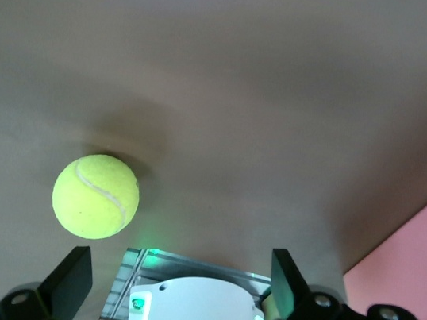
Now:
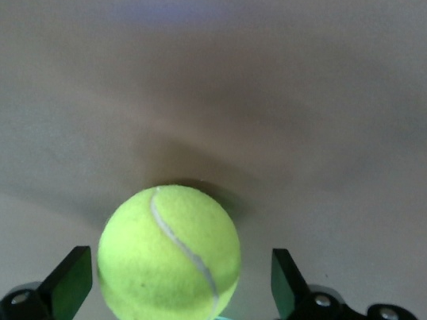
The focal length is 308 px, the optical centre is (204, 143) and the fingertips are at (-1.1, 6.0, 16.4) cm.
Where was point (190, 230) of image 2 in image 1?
[100, 179]
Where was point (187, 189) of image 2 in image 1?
[97, 156]
